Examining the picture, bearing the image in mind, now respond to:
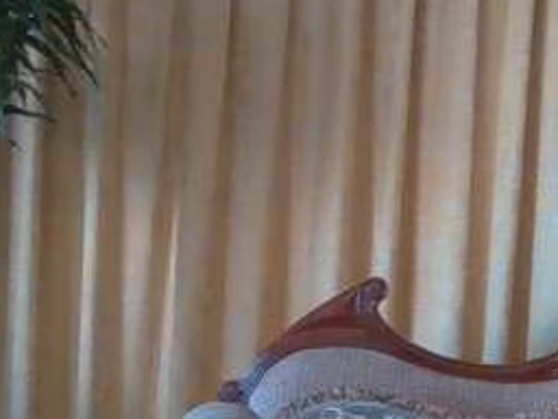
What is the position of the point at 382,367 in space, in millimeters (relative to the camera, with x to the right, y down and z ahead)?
(236, 356, 1911)

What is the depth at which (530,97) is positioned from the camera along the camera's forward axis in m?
2.460

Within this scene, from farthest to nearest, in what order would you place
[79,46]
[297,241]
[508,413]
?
[297,241] > [79,46] > [508,413]

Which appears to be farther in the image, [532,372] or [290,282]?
[290,282]

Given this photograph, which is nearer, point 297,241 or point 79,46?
point 79,46

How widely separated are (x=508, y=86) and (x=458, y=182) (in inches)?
12.32

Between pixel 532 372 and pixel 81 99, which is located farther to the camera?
pixel 81 99

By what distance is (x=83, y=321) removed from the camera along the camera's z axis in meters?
2.588

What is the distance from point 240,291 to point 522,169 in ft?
2.954

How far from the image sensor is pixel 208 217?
2.570m

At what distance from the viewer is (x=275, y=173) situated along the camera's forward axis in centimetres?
254.6

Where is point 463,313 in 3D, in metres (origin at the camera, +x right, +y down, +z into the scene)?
(0.541, 0.302, 2.462)

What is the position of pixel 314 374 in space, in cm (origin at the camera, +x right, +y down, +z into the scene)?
(8.3, 36.6, 189.5)

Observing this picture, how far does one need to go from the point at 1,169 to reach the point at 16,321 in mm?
450

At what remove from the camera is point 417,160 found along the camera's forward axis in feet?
8.189

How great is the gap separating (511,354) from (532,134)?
648 millimetres

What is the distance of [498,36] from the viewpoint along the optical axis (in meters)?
2.467

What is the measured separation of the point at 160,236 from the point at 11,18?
855 mm

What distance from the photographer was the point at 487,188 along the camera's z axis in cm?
246.6

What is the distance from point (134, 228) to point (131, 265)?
0.110 meters

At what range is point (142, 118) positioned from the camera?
2.592 meters

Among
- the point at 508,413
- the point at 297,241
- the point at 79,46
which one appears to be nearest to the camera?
the point at 508,413

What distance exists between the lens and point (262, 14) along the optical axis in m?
2.552
